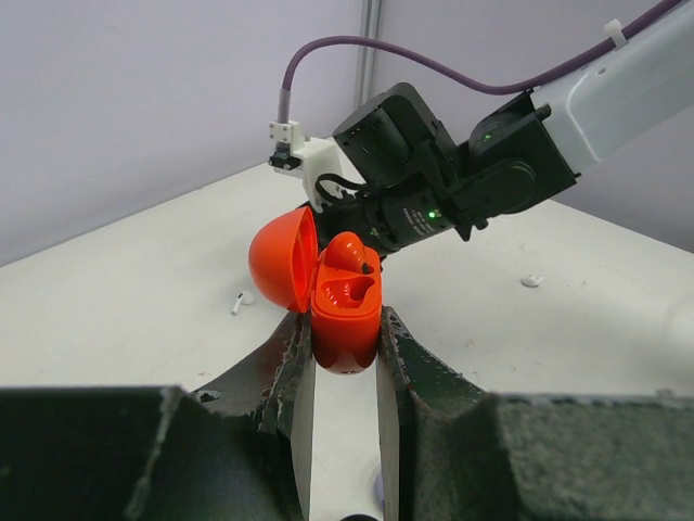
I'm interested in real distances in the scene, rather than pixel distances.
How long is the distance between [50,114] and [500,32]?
2.196 ft

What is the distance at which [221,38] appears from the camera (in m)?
0.605

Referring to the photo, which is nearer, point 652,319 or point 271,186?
point 652,319

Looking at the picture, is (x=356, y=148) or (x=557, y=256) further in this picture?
(x=557, y=256)

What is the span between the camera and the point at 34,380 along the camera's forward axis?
1.238ft

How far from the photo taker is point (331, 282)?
130 millimetres

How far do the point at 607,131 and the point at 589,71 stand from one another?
0.041 m

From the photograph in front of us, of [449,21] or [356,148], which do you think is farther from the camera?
[449,21]

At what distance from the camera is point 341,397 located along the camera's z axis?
39.1 centimetres

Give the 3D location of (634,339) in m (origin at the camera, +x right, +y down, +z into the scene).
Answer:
(0.328, 0.085, 0.480)

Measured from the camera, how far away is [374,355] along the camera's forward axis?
0.410 ft

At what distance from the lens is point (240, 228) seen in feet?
1.921

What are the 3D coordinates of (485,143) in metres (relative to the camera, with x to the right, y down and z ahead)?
(0.100, -0.088, 0.307)

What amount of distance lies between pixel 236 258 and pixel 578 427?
0.526 m

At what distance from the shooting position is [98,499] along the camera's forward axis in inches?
1.15

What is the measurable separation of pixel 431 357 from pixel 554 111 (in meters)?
0.246

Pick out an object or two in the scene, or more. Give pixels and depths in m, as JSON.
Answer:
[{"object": "red case", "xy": [347, 309], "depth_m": 0.119}, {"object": "bench", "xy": [130, 294], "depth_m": 0.470}]

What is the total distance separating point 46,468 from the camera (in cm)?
3.1
